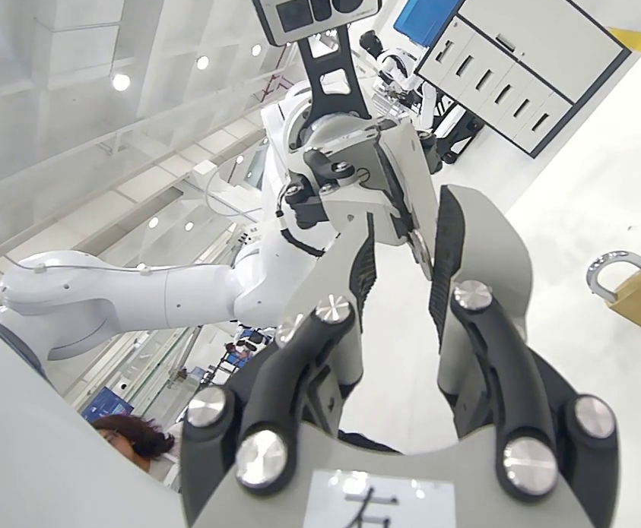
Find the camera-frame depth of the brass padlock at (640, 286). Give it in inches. I'd say 8.1 inches.
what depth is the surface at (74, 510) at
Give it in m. About 0.389 metres.
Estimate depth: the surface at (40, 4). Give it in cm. It's roughly 288.9 centimetres from the lens.
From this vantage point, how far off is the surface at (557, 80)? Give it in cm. Maybe 181.4 centimetres.
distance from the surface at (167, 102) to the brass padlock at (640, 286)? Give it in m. I'd say 5.644 metres.
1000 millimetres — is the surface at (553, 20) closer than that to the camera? no
